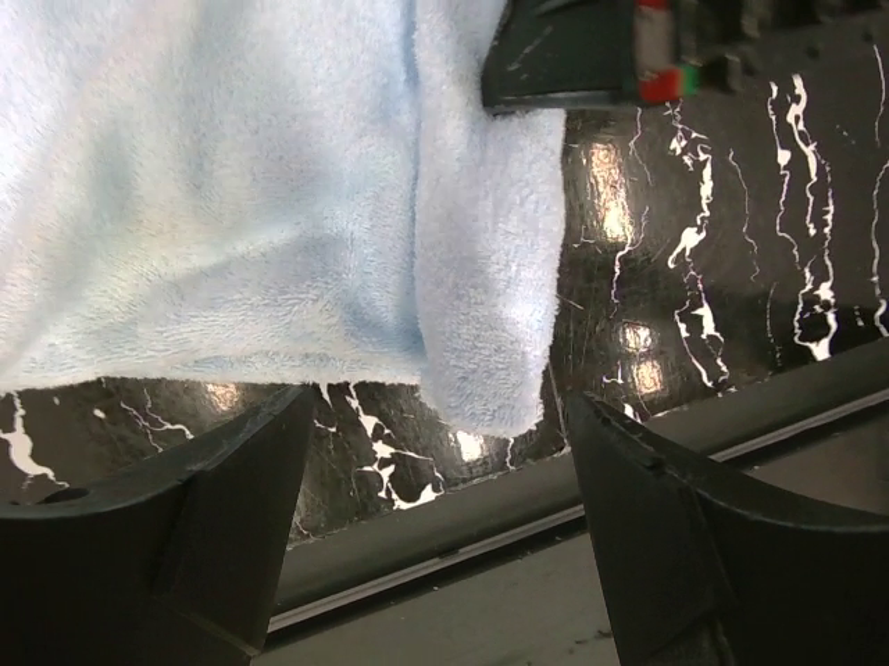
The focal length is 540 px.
Distance from the claw tips to the towel at [257, 190] is estimated at 100 mm.
